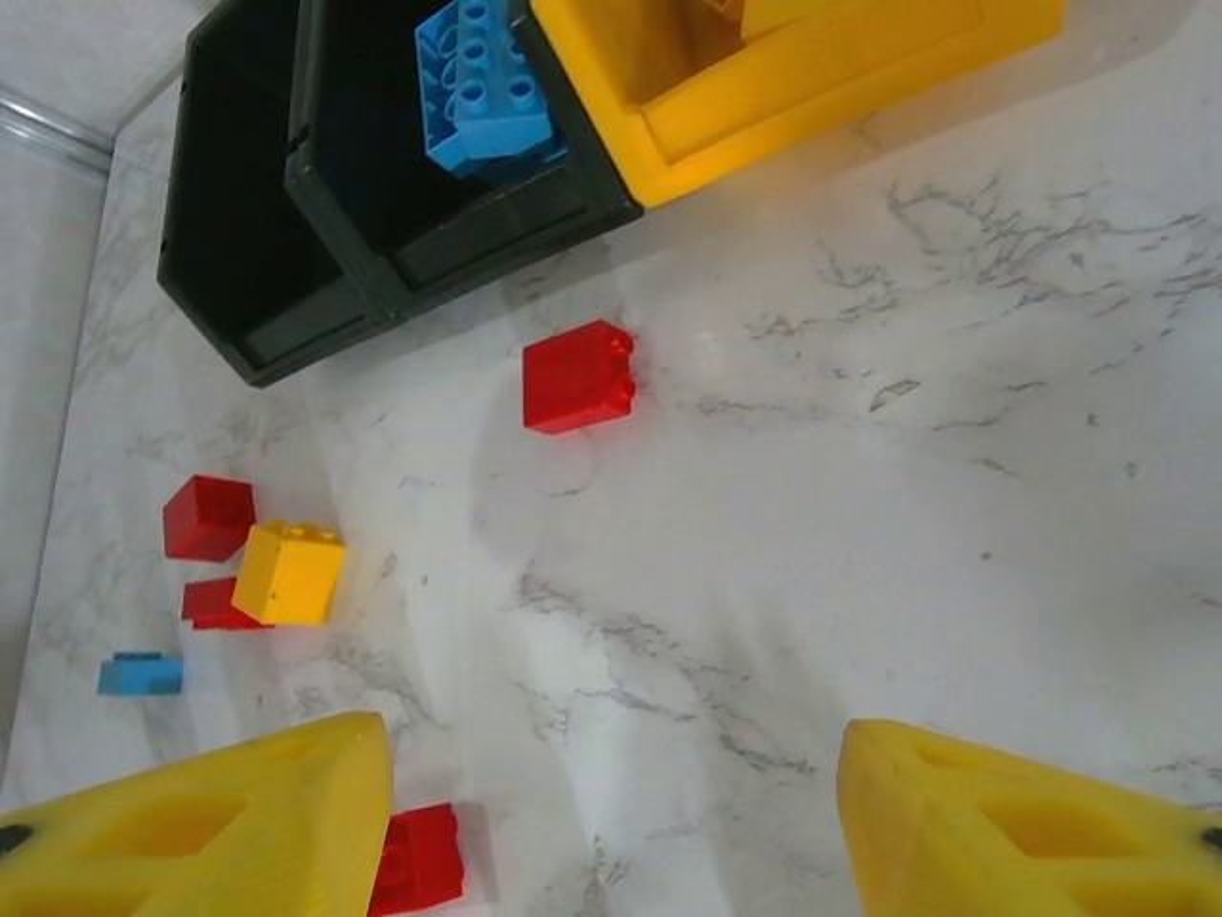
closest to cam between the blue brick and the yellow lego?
yellow lego
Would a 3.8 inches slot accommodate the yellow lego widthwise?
yes
